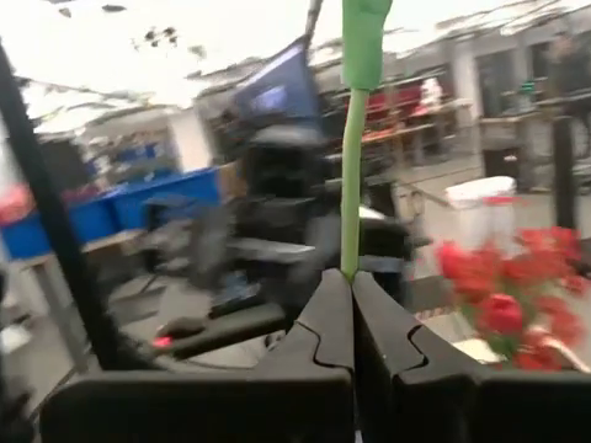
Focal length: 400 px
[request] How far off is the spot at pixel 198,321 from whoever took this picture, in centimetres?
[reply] 101.0cm
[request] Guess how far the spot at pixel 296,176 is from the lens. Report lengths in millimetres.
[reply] 292mm
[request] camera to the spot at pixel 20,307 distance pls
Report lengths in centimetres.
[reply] 369.6cm
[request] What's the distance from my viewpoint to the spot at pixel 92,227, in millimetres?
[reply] 2089mm
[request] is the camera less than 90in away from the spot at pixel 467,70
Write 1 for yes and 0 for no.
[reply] 0
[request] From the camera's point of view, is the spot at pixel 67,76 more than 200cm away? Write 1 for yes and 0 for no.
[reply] 1
